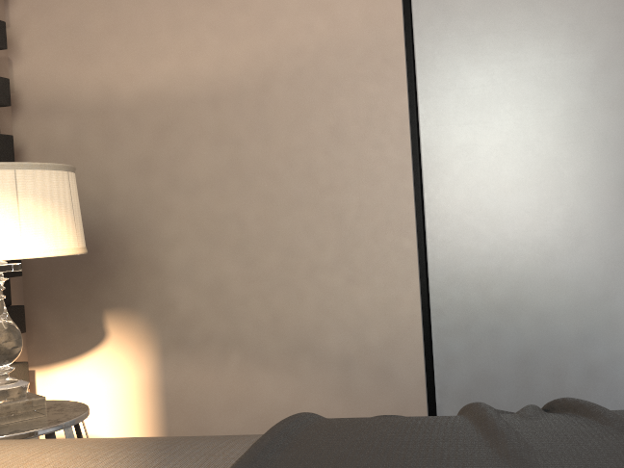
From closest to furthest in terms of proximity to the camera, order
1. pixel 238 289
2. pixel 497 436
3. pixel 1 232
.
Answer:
pixel 497 436, pixel 1 232, pixel 238 289

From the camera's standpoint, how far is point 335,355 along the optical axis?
3023 mm

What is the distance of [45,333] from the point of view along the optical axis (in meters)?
3.25

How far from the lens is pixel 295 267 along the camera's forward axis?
3046 mm

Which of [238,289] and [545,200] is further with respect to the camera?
[238,289]

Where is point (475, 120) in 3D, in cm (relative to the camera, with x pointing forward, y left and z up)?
(295, -58, 40)

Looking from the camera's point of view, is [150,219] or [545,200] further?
[150,219]

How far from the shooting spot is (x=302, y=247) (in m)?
3.04

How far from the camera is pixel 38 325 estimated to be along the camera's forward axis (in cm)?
326

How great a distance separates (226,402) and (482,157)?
4.18ft

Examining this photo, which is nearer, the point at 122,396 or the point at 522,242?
the point at 522,242

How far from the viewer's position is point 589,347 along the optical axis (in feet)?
9.47

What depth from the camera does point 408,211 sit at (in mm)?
2956

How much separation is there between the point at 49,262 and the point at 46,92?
627 mm

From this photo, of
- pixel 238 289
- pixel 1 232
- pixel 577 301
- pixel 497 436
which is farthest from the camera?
pixel 238 289

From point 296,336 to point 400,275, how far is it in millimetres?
435

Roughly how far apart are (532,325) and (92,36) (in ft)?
6.25

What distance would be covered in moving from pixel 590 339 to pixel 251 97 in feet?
4.83

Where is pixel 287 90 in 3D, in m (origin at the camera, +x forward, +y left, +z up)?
(3.04, 0.08, 0.51)

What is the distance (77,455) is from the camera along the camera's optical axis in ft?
3.93

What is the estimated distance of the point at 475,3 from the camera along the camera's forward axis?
294 cm

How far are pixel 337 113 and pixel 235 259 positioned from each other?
642 millimetres

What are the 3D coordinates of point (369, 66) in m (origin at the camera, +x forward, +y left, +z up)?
(2.97, -0.20, 0.59)
